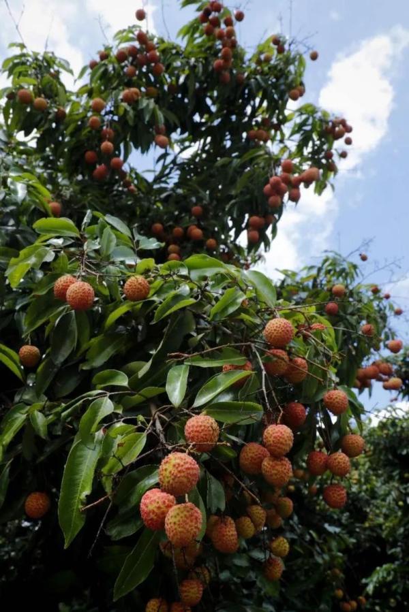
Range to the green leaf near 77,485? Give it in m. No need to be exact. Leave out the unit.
0.68

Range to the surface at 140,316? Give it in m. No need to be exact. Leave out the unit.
0.91

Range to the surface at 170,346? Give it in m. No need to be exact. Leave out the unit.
0.85

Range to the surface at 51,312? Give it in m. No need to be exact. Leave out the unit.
0.91

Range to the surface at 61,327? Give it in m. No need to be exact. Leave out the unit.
0.91

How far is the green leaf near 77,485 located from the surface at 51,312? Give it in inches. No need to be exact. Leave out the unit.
11

